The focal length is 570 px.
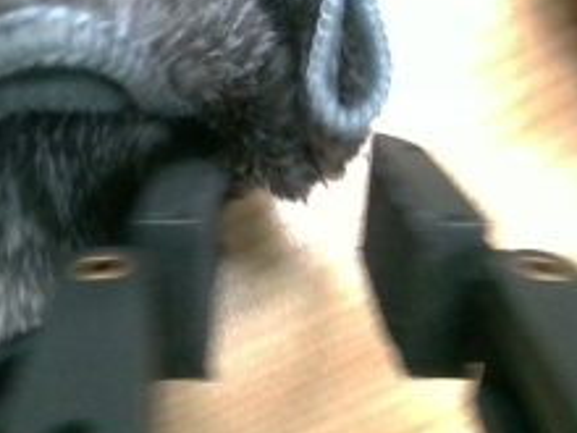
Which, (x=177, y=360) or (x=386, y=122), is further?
(x=386, y=122)

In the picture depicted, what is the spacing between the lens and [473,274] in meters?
0.077

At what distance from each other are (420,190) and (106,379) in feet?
0.165

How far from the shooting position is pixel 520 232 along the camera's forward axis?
0.132 m

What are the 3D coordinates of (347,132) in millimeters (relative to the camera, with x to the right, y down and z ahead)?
(9, -13, 91)

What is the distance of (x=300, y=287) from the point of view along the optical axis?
121mm

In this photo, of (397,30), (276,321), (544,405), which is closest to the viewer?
(544,405)

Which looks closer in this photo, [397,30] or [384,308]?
[384,308]

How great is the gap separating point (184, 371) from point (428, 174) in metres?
0.046

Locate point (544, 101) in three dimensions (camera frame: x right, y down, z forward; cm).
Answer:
(6.5, -2.9, 14.7)

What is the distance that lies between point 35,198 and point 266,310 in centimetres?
5.1

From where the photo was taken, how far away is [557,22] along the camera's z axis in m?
0.157

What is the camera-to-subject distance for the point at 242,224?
0.123 meters

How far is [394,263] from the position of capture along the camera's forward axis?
0.274ft

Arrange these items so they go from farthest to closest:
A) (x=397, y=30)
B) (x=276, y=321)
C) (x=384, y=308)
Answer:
(x=397, y=30), (x=276, y=321), (x=384, y=308)

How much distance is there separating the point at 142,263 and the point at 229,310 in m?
0.048

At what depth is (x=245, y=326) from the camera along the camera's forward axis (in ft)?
0.382

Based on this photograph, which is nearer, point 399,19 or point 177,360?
point 177,360

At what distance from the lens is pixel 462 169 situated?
0.136m

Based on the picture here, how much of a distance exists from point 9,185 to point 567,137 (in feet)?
0.424

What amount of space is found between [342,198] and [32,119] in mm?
66

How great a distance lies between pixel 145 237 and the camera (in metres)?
0.073

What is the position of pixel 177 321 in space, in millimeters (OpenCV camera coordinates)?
(-15, 14, 77)
